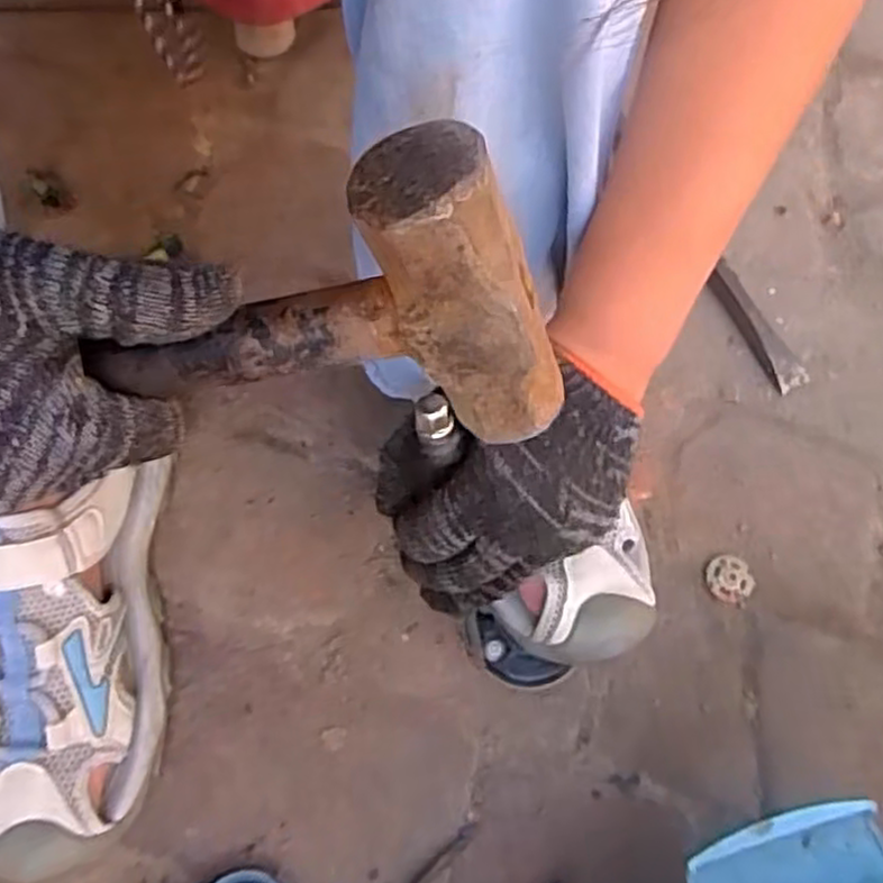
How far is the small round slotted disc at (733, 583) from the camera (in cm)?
48.4
